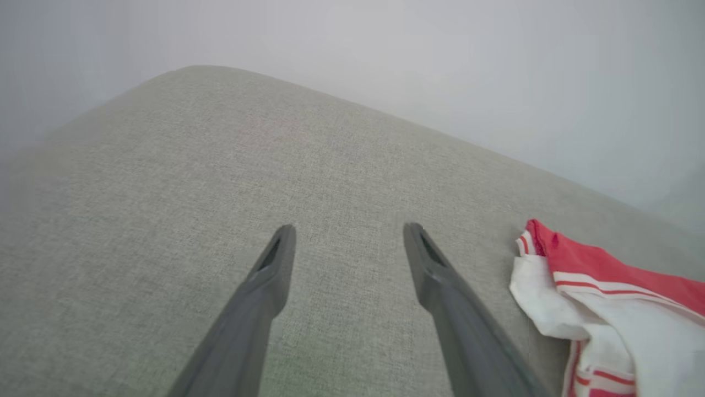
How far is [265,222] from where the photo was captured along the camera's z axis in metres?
0.195

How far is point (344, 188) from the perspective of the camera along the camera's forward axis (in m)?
0.239

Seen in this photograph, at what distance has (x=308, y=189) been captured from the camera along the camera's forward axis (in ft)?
0.749

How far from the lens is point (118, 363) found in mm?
123

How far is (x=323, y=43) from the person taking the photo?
492mm

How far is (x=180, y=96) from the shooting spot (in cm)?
30.7

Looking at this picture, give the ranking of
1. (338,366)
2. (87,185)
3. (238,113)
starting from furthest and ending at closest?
(238,113) > (87,185) > (338,366)

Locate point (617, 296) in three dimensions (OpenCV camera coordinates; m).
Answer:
(0.206, 0.083, 0.199)

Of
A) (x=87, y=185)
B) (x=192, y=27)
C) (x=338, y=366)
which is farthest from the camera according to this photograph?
(x=192, y=27)

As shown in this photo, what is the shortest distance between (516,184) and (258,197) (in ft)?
0.924

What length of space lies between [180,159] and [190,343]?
0.151 m

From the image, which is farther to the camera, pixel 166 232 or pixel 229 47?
pixel 229 47

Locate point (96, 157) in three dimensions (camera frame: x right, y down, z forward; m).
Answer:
(-0.205, -0.025, 0.209)

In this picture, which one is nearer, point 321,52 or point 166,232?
point 166,232

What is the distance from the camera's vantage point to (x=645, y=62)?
0.446 meters

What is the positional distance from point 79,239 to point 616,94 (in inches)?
30.47

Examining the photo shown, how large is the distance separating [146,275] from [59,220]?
76mm

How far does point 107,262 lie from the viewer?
15.2cm

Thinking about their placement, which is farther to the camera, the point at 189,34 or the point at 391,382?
the point at 189,34

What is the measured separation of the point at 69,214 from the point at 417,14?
51.1 centimetres

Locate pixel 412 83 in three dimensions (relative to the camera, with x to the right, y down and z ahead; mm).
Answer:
(117, -204, 518)

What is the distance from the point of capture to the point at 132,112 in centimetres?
26.6

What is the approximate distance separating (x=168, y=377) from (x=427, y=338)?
13.9 centimetres
